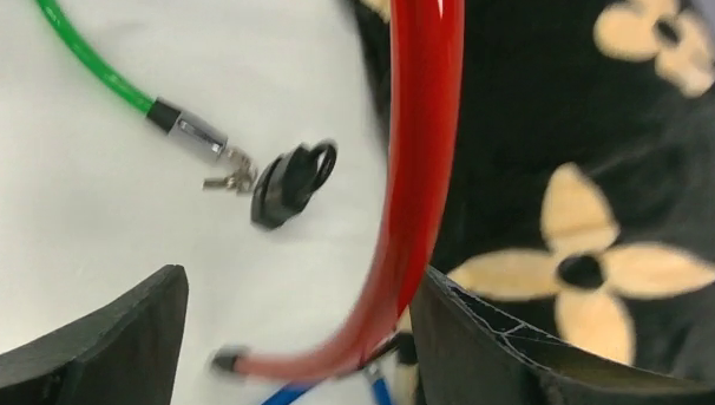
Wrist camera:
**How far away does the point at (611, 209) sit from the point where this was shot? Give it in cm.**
Maybe 36.5 cm.

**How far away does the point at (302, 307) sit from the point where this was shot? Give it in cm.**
Maybe 38.8 cm.

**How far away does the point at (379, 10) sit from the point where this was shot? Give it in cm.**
Maybe 46.9 cm.

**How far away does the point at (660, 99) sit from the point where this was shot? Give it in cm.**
Maybe 38.0 cm.

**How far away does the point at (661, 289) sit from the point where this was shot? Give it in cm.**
Maybe 36.1 cm.

